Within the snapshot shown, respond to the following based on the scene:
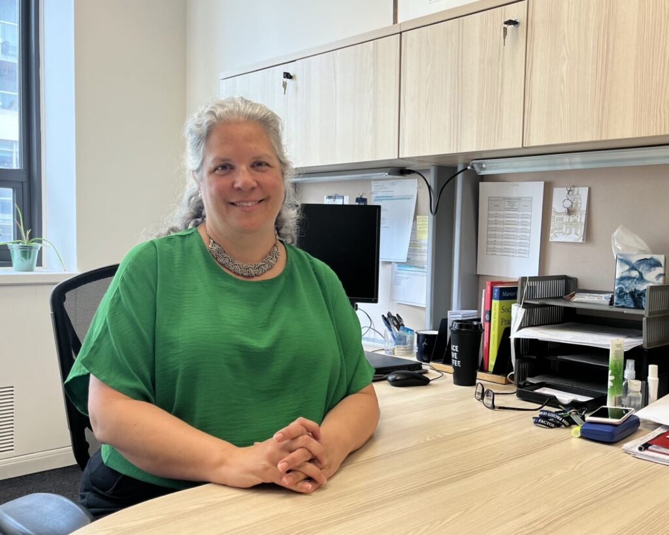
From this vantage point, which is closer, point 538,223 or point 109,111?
point 538,223

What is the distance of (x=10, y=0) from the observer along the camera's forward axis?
3236 millimetres

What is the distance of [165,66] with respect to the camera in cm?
339

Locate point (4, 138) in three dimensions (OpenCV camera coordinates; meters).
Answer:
(-1.72, -0.67, 3.23)

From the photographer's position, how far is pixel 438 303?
215cm

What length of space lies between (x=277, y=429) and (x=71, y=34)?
262 cm

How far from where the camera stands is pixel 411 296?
2.31 m

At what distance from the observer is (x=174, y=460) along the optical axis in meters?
1.07

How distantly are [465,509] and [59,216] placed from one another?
9.32 ft

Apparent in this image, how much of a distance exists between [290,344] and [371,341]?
1.25 metres

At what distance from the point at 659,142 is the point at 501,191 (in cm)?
58

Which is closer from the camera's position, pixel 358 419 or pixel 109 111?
pixel 358 419

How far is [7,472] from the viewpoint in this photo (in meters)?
2.88

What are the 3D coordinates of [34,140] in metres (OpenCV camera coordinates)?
(-1.59, -0.67, 3.28)

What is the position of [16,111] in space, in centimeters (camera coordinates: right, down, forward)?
(-167, -82, 326)

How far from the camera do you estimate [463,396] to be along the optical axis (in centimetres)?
163

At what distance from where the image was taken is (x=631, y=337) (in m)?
1.53

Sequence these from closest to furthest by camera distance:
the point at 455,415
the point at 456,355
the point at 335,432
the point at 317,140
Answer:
the point at 335,432 < the point at 455,415 < the point at 456,355 < the point at 317,140

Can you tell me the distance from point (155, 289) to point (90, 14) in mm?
2437

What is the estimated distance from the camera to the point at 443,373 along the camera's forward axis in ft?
6.22

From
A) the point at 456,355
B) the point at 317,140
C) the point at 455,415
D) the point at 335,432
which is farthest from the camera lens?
the point at 317,140

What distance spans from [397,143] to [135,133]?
1903mm
